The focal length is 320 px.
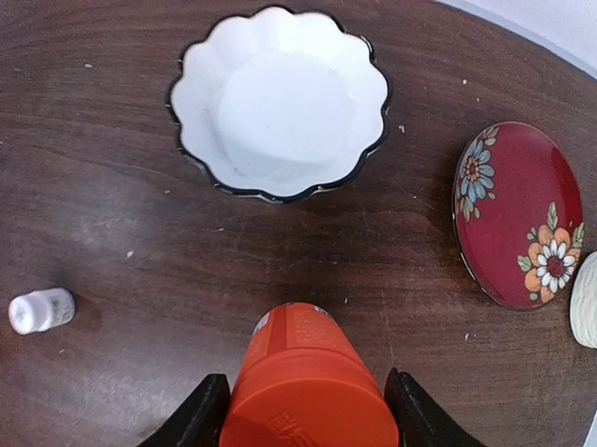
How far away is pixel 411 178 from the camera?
22.7 cm

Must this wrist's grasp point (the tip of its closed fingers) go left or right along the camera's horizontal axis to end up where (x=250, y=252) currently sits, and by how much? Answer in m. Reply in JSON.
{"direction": "left", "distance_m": 0.038}

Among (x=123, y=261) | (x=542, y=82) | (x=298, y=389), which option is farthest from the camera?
(x=542, y=82)

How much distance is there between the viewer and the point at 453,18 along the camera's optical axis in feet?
0.815

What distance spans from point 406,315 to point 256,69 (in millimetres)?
213

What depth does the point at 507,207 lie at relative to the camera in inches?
8.80

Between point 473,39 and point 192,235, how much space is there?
1.029ft

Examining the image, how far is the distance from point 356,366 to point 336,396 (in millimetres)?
16

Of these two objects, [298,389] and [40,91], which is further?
[40,91]

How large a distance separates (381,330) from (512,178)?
167 mm

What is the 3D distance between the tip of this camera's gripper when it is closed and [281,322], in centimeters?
4.9

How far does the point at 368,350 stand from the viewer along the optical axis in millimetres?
213

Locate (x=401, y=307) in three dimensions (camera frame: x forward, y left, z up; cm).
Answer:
(21.7, -7.2, -6.3)

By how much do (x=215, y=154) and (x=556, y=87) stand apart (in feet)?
1.182

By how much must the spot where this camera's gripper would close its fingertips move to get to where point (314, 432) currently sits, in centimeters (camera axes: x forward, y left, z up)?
(-2.1, -0.1, -0.1)

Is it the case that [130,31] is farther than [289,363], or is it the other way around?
[130,31]

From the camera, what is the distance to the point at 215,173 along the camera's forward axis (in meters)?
0.176

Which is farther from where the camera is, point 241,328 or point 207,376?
point 241,328

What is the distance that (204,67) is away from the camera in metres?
0.193

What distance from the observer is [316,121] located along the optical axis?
217 mm

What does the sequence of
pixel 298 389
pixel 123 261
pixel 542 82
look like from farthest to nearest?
pixel 542 82 > pixel 123 261 > pixel 298 389

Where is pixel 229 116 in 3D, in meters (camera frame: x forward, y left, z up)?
(0.214, 0.053, 0.075)

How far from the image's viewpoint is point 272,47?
0.209 m

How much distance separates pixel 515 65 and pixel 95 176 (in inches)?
15.93

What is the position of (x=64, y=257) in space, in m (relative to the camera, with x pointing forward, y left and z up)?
(0.203, 0.191, -0.029)

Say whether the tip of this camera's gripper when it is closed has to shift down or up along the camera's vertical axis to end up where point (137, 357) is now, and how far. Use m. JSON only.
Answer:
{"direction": "down", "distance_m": 0.048}

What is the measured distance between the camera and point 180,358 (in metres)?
0.203
